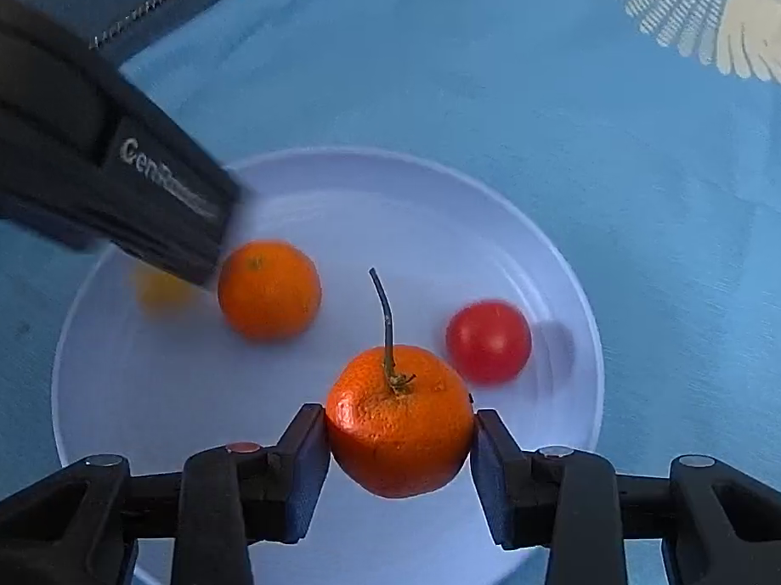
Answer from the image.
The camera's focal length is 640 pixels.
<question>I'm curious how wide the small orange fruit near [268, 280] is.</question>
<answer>38 millimetres</answer>
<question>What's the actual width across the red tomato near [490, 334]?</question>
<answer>31 millimetres</answer>
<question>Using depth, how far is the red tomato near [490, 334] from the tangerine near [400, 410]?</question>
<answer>107 millimetres</answer>
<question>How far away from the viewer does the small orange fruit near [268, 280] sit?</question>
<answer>225 millimetres</answer>
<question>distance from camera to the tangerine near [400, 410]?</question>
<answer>119 millimetres</answer>
